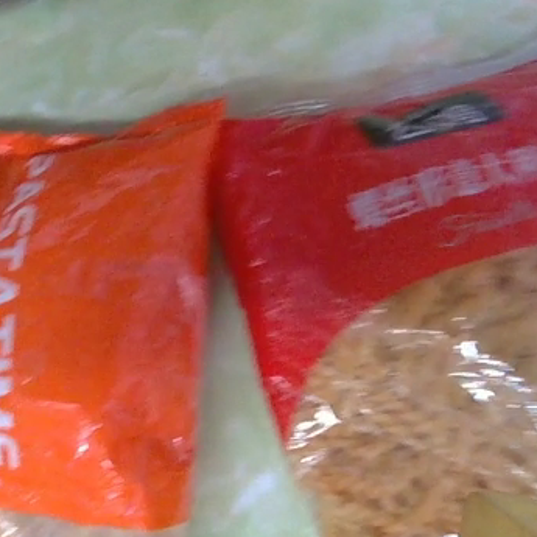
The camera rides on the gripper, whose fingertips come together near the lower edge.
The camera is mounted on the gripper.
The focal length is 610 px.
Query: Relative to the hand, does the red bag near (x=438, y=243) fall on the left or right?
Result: right
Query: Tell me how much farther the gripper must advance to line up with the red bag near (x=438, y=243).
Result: 11.3 cm
